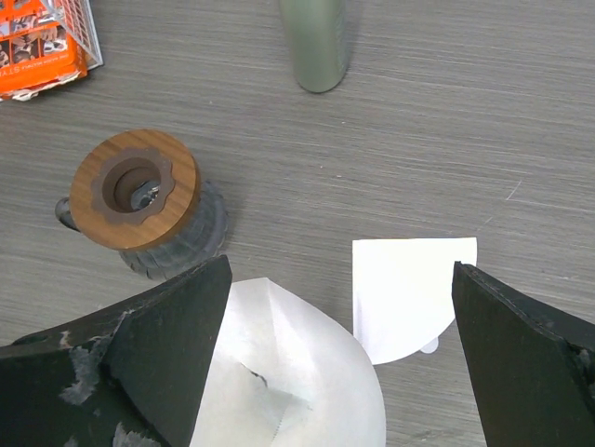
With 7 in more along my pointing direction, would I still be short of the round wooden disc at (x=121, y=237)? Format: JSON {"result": false}
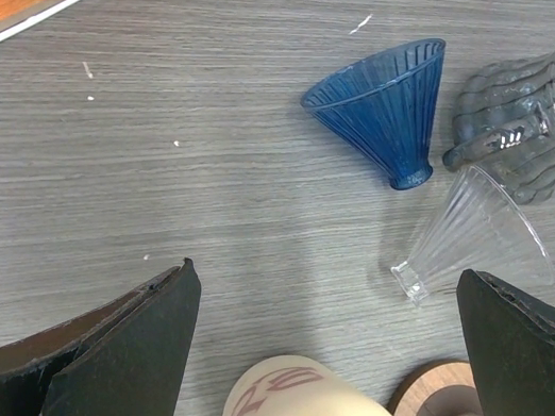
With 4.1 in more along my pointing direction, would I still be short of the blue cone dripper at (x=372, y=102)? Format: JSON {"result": true}
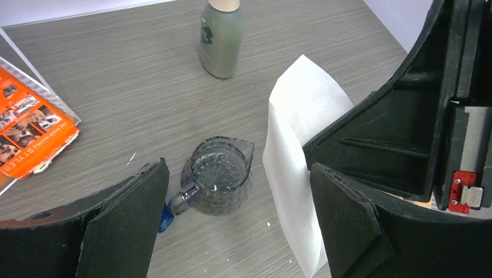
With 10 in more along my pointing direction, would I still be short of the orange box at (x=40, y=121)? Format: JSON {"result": false}
